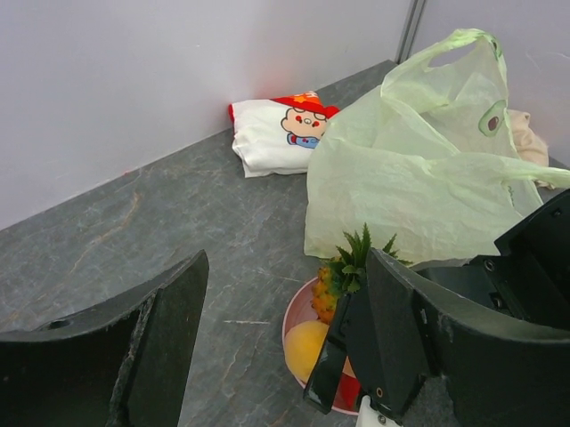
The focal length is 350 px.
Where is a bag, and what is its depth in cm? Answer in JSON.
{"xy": [419, 162], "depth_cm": 44.0}
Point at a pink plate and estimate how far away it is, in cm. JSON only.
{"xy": [299, 311], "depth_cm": 50.7}
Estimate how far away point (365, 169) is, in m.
0.476
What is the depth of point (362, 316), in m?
0.179
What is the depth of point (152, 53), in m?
0.570
